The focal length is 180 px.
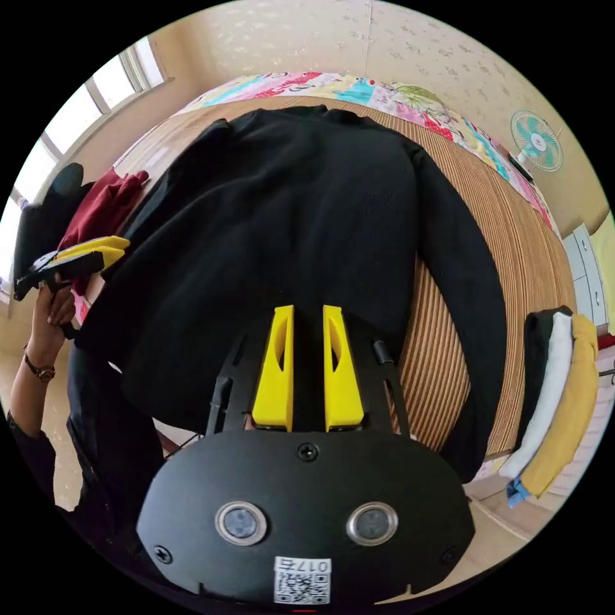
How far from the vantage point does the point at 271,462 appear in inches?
1.60

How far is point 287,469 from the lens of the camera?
0.039 meters

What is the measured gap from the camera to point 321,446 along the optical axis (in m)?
0.045

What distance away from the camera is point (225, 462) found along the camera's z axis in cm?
3.9

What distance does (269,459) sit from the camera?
0.041 m

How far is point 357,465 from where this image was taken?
0.039 metres

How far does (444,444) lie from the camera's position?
140 mm

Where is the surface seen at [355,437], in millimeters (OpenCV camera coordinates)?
(14, 38, 47)

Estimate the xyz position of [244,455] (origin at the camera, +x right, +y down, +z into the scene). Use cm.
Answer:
(-1.9, 4.3, 4.1)

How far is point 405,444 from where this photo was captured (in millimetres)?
43

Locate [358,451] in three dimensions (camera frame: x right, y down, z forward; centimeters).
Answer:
(1.5, 4.1, 4.3)

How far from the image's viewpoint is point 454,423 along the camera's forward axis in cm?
14.6
